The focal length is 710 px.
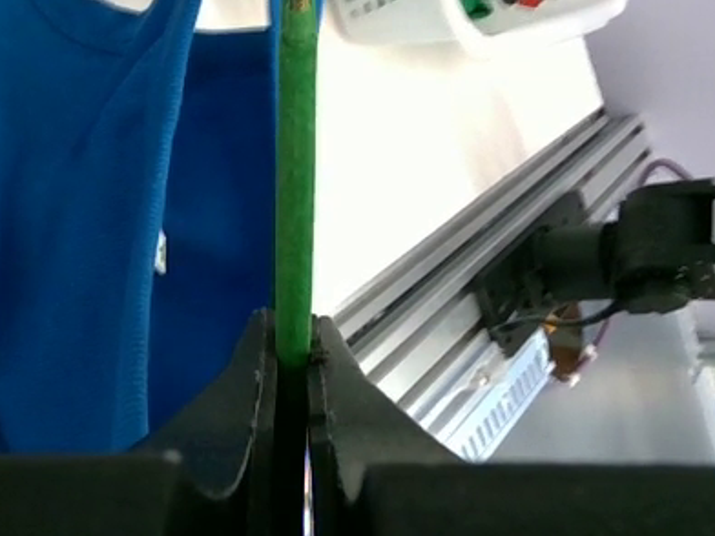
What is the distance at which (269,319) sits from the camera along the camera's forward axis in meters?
0.130

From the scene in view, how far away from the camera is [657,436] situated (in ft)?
2.506

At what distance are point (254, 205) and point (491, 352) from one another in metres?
0.287

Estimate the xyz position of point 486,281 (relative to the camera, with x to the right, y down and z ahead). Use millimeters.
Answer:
(95, 10, 540)

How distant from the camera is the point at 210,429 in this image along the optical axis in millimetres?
82

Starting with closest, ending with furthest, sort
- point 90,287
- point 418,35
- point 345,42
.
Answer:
1. point 90,287
2. point 418,35
3. point 345,42

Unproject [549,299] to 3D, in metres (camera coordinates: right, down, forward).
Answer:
(0.154, 0.025, 0.588)

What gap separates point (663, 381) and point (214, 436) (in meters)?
0.797

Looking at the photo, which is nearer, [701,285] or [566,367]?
[701,285]

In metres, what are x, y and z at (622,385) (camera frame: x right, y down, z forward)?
(0.257, 0.114, 0.717)

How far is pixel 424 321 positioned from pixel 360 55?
0.186 meters

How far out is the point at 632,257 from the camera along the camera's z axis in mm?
516

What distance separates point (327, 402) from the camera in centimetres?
9.3

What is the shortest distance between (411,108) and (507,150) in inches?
5.10

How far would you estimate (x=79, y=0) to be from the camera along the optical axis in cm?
29.3

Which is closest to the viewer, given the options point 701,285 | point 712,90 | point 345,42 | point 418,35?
point 418,35

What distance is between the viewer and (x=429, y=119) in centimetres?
52.3

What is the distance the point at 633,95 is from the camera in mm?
809

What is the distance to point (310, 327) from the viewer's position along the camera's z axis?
11.5cm

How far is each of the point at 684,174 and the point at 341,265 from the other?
545mm

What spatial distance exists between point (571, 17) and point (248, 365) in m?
0.438

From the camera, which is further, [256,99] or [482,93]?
[482,93]

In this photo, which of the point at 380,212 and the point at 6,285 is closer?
the point at 6,285
